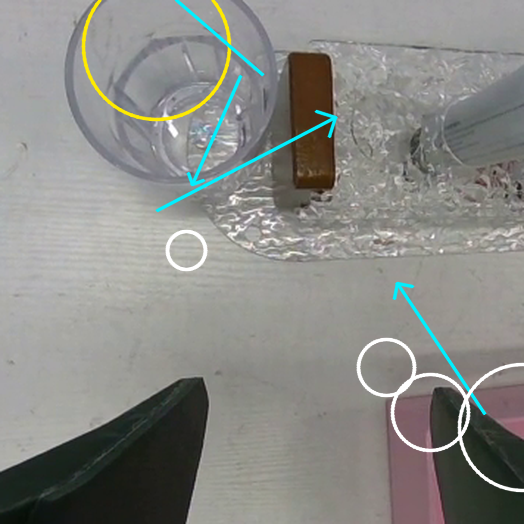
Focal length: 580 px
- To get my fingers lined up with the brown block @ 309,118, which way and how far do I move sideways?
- 0.008m left
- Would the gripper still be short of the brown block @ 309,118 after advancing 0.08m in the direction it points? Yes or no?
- Yes
